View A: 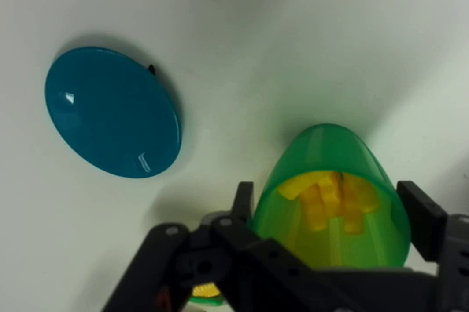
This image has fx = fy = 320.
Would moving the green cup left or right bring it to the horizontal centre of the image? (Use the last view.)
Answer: Left
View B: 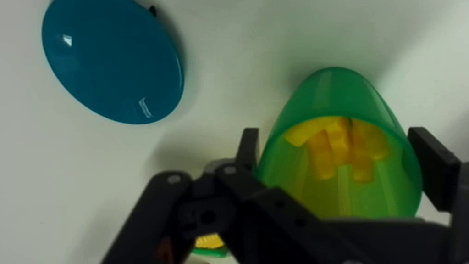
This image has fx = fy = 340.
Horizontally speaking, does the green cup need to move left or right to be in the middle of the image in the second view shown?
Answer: Left
